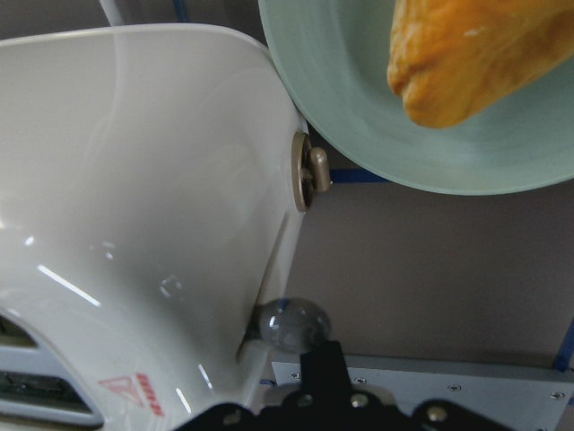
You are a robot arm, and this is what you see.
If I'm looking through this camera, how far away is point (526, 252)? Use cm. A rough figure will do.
approximately 27cm
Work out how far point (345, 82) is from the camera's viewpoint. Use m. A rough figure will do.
approximately 0.21m
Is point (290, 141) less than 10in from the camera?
yep
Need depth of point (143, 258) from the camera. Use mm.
approximately 108mm
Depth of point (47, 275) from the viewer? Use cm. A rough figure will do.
approximately 10cm
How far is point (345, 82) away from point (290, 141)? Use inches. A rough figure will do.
approximately 2in
